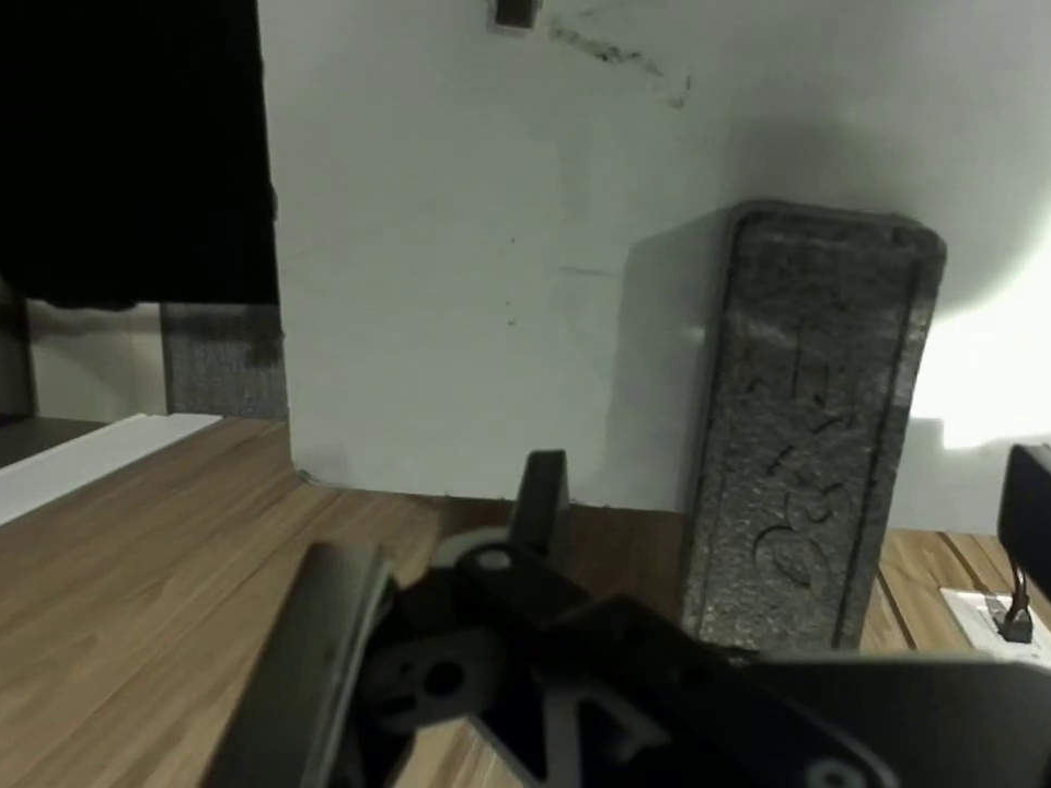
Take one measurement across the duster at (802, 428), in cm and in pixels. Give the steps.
True span ≈ 5.3 cm
Edges: (702, 412), (901, 445)
Span in pixels = √((901 − 702)² + (445 − 412)²) = 202 px
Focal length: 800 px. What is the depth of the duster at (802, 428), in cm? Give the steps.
Distance = focal length × true span / span in pixels = 800 × 5.3 / 202 = 21.0 cm
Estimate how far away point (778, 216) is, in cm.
20.9
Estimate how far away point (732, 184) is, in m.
0.221
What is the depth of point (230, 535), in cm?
91.5
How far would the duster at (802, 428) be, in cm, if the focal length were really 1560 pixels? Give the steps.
Distance = focal length × true span / span in pixels = 1560 × 5.3 / 202 = 40.9 cm
